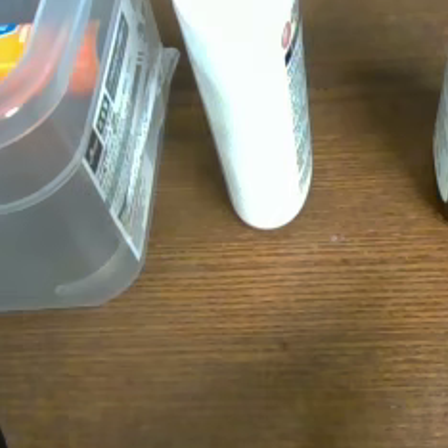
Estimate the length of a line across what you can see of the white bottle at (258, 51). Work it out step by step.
True span ≈ 2.7 cm
Opposite edges: (192, 62), (300, 45)
Span in the image = sqrt((300 - 192)^2 + (62 - 45)^2) = 109 px
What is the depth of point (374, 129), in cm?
23.7
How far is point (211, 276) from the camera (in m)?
0.21
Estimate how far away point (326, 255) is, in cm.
21.1
